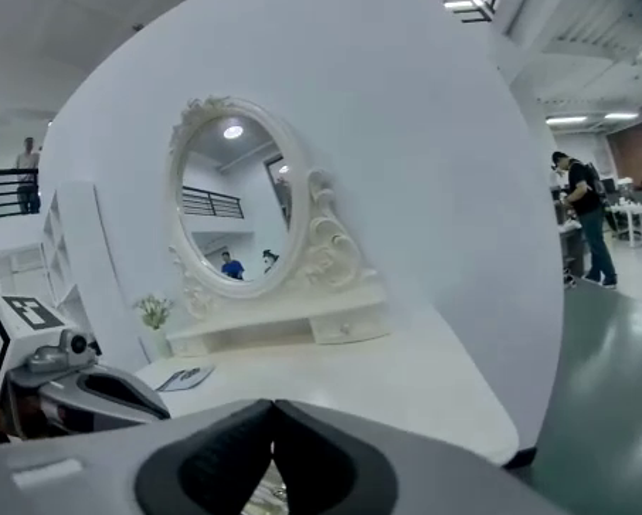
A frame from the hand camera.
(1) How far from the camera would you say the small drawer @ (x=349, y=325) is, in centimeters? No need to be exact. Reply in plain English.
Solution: The camera is separated from the small drawer @ (x=349, y=325) by 47 centimeters.
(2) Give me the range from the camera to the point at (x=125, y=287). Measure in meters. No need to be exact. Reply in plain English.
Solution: In camera coordinates, the point at (x=125, y=287) has a depth of 0.94 meters.
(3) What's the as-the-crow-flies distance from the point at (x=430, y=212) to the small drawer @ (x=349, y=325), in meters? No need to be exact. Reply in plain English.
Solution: A straight line from the point at (x=430, y=212) to the small drawer @ (x=349, y=325) would be 0.35 meters long.
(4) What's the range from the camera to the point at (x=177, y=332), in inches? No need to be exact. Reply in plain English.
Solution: The point at (x=177, y=332) lies at roughly 25 inches from the camera.
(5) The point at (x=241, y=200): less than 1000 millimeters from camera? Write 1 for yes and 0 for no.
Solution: 1
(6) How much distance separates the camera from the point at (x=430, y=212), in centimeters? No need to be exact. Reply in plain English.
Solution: Relative to the camera, the point at (x=430, y=212) sits at a depth of 55 centimeters.
